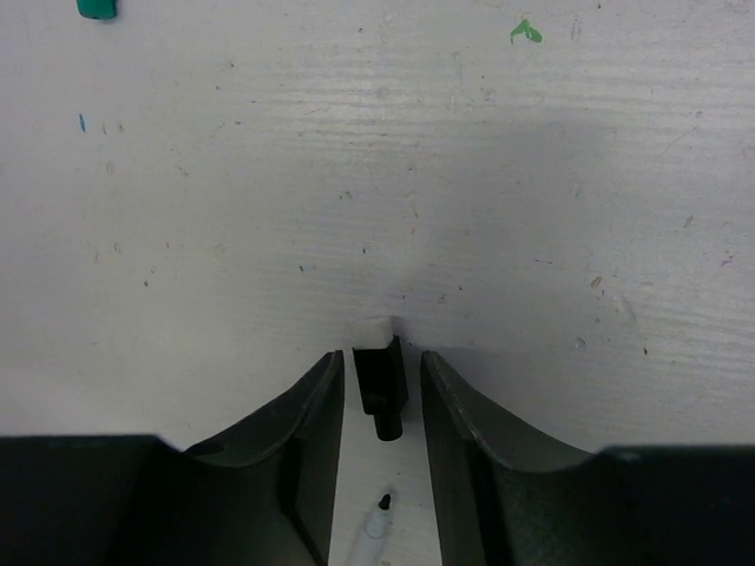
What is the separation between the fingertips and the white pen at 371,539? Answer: 0.084 meters.
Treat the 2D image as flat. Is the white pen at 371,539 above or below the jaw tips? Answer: Below.
